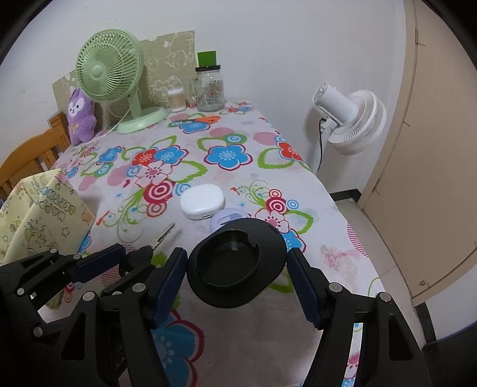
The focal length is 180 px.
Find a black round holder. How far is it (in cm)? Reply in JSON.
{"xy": [237, 263], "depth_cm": 11.3}
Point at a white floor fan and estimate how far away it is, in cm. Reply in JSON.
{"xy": [349, 119], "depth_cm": 51.5}
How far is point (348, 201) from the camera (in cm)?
122.0
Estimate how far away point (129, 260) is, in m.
0.136
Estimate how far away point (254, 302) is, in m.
0.148
